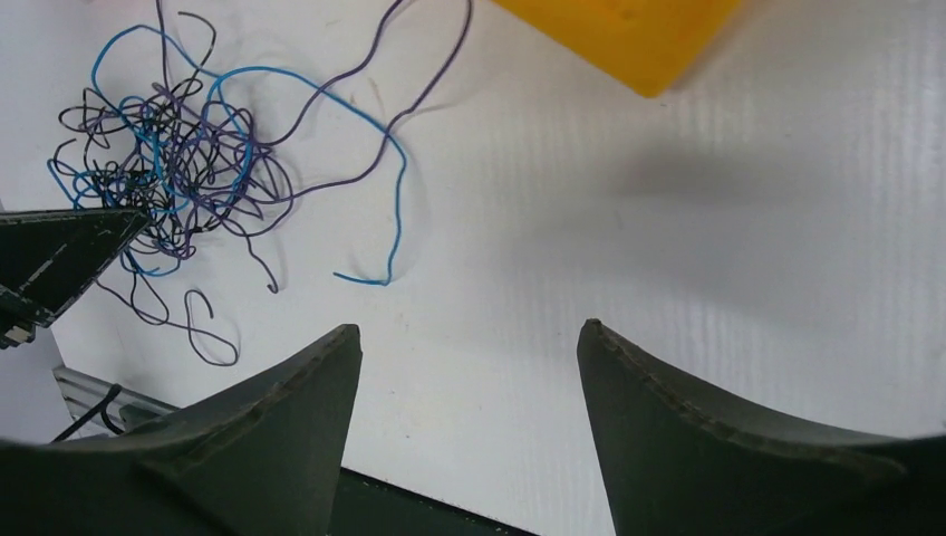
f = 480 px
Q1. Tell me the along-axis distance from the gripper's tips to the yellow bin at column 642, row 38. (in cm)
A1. 4.4 centimeters

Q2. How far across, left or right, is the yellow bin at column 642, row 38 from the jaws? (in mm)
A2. Right: 47 millimeters

